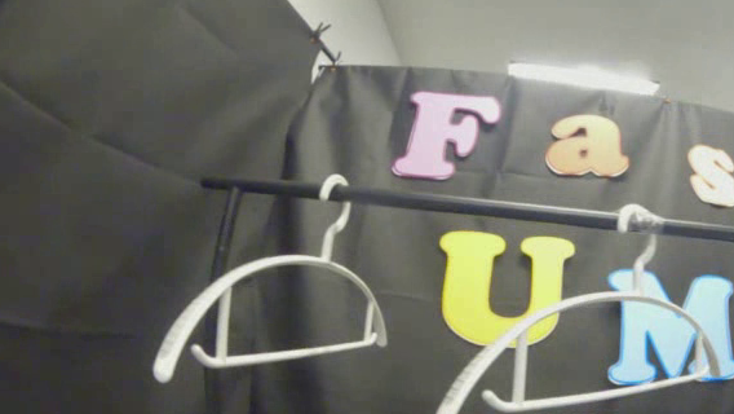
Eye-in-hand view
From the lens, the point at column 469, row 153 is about 114.9 cm away.
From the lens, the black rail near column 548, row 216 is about 35.8 cm away.
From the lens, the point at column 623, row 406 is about 65.7 cm away.
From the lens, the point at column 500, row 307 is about 92.4 cm away.
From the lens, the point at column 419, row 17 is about 259.9 cm away.
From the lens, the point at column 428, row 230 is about 106.9 cm away.
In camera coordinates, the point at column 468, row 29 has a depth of 260.0 cm.
